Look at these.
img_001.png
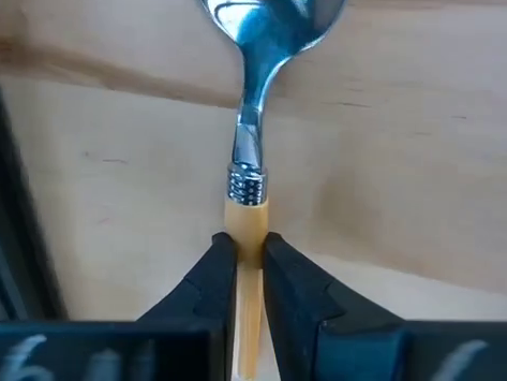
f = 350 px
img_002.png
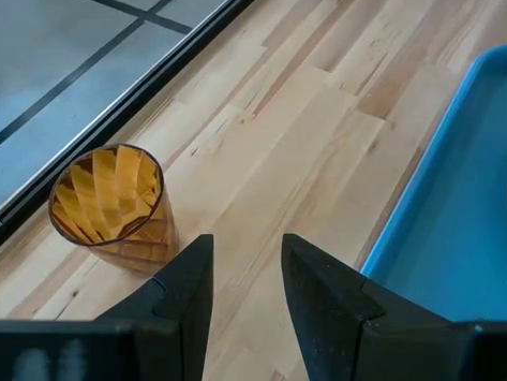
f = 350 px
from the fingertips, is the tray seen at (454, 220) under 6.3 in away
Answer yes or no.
no
